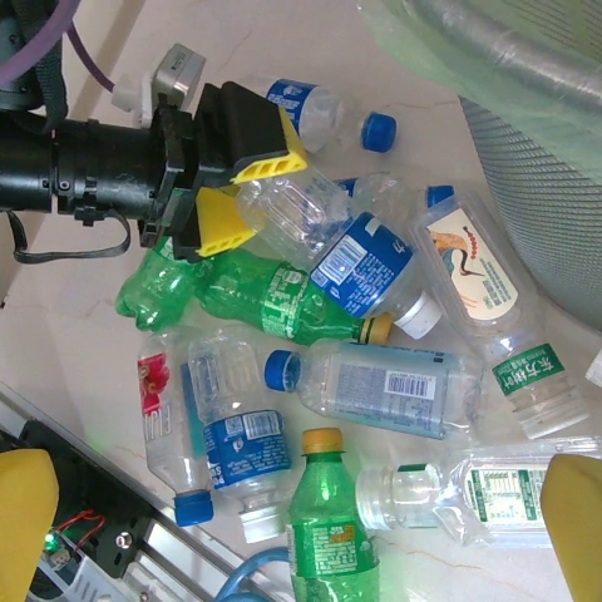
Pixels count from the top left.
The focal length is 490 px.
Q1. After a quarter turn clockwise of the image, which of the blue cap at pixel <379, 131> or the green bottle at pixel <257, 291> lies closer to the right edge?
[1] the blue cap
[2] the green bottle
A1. 1

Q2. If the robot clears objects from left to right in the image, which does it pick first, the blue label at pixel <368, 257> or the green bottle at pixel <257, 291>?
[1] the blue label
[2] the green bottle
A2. 2

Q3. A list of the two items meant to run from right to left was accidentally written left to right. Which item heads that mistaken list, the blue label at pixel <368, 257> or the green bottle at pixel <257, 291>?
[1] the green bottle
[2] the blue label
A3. 1

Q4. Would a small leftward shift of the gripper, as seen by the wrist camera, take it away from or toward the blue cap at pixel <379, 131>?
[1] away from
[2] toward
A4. 1

